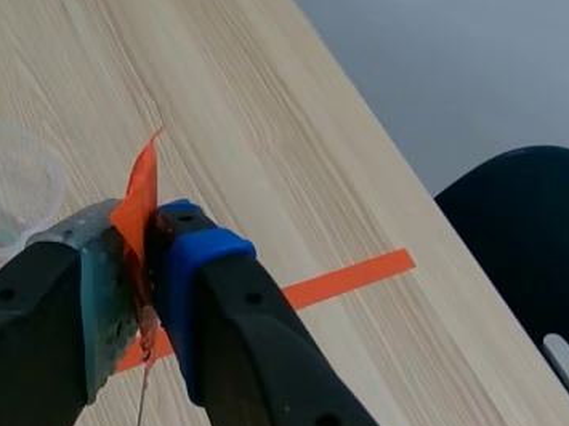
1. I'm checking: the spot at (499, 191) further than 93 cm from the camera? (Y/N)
N
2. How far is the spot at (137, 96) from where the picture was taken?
Roughly 55.2 cm
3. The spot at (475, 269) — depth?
Roughly 58.3 cm
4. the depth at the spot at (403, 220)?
Roughly 58.5 cm
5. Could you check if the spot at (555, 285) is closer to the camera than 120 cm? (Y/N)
Y
